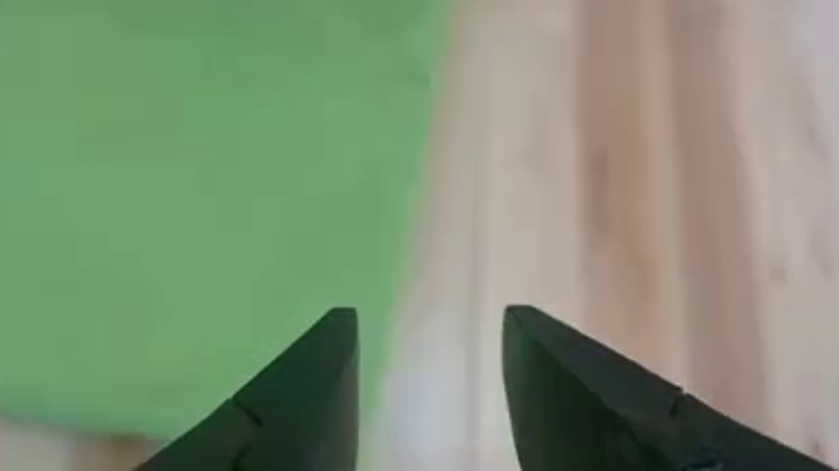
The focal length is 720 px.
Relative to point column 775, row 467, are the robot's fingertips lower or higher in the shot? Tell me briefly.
In the shot, the robot's fingertips appear higher than point column 775, row 467.
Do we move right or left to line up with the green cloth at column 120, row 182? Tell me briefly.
Hmm, left.
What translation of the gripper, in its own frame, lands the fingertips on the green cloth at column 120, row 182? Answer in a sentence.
It's 9.5 cm left, 2.4 cm down and 14.1 cm forward in the gripper's frame.
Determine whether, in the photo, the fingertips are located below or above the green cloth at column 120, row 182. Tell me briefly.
In the photo, the fingertips are below the green cloth at column 120, row 182.
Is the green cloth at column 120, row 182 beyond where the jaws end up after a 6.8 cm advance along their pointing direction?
yes
